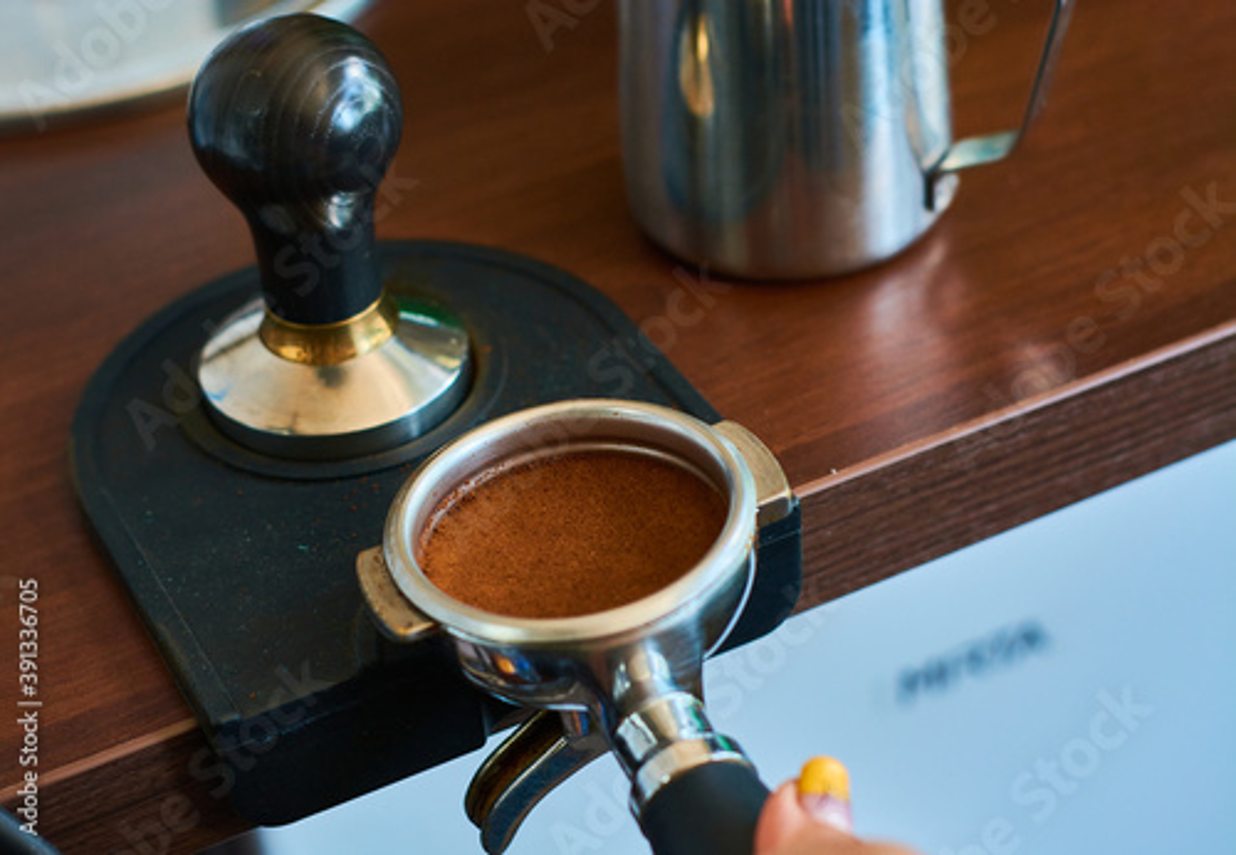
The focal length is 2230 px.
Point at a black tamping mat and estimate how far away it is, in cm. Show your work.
Pixel: (310, 525)
Edges: (166, 658), (616, 307)
Apparent span = √((616 - 166)² + (658 - 307)²) = 571 px
Actual span ≈ 11.7 cm
Distance = focal length · actual span / apparent span = 2230 · 11.7 / 571 = 45.7 cm
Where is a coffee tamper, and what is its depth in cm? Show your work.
Pixel: (317, 248)
Edges: (278, 21), (347, 455)
Apparent span = √((347 - 278)² + (455 - 21)²) = 439 px
Actual span ≈ 9.3 cm
Distance = focal length · actual span / apparent span = 2230 · 9.3 / 439 = 47.2 cm
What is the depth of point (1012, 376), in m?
0.495
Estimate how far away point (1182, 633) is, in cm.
57.9
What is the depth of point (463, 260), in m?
0.536
